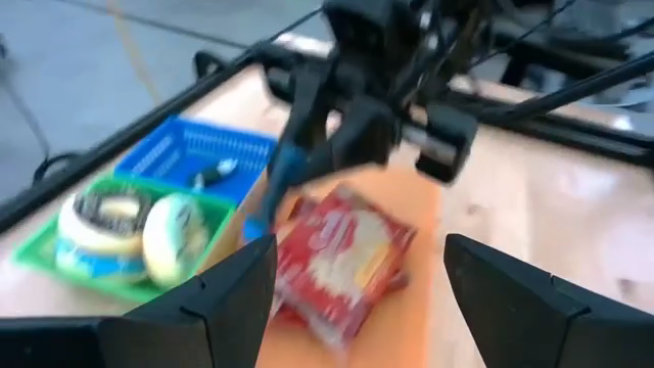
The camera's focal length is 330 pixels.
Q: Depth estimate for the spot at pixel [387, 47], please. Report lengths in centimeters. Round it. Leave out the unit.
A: 22
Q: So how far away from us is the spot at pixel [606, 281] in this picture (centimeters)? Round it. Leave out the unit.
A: 36
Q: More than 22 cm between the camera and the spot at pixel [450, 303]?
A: yes
